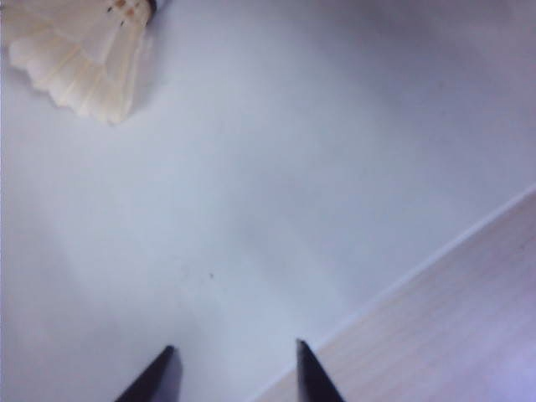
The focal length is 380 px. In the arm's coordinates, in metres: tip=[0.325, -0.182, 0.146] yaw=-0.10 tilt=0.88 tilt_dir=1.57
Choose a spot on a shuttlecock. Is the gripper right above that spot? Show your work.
Shuttlecock: pixel (77, 48)
Spot straight below the gripper: (273, 351)
Gap right in the picture ≈ -0.080 m
Gap up in the picture ≈ 0.120 m
Picture right, in the arm's axes = (cos(yaw), sin(yaw)) = (cos(-0.10), sin(-0.10)) = (0.995, -0.100)
Picture up, in the arm's axes = (-sin(yaw), cos(yaw)) = (0.100, 0.995)
Move = gap right * picture right + gap up * picture up = -0.080 * (0.995, -0.100) + 0.120 * (0.100, 0.995) = (-0.068, 0.127) m
Target = tip + move = (0.325, -0.182) + (-0.068, 0.127) = (0.257, -0.055) m
Distance to move = sqrt((-0.068)^2 + 0.127^2) = 0.144 m
Lined up (within 0.02 m)? 0.144 >= 0.02, so no
